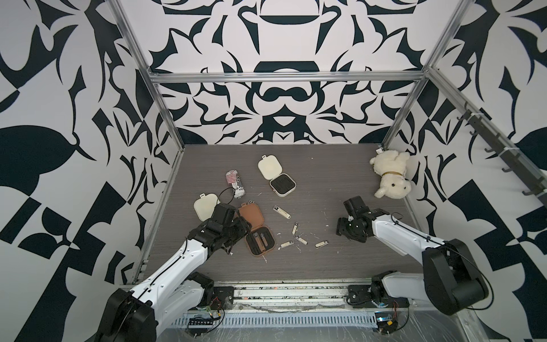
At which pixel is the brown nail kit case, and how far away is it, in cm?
(260, 241), 86.7 cm
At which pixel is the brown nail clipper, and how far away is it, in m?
(255, 234), 0.882 m
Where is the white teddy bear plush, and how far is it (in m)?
(390, 165), 1.030 m
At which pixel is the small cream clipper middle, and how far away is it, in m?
(302, 240), 0.880 m
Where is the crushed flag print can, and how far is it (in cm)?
(232, 177), 105.0 cm
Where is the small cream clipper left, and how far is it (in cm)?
(288, 243), 87.8 cm
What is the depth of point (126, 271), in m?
0.825
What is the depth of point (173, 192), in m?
1.036
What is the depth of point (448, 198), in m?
0.835
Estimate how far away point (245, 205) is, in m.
0.936
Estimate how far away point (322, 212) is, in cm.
97.0
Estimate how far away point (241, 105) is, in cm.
107.8
